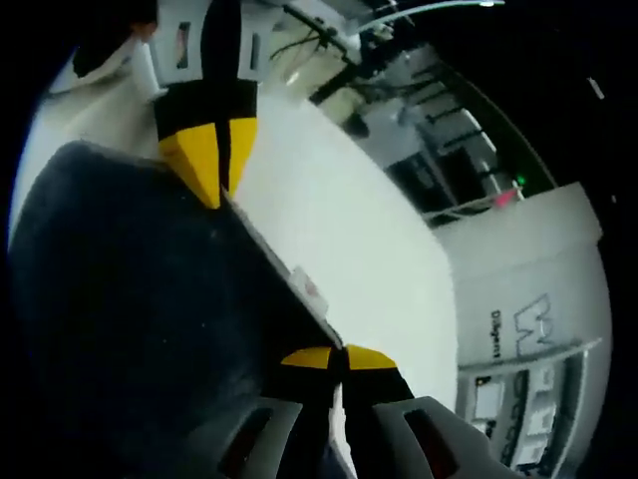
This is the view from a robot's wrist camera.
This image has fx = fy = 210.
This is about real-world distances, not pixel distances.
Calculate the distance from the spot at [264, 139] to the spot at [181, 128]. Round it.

0.15 meters.

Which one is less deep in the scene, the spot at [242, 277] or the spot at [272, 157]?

The spot at [242, 277].

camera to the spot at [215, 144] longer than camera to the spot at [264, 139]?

No.

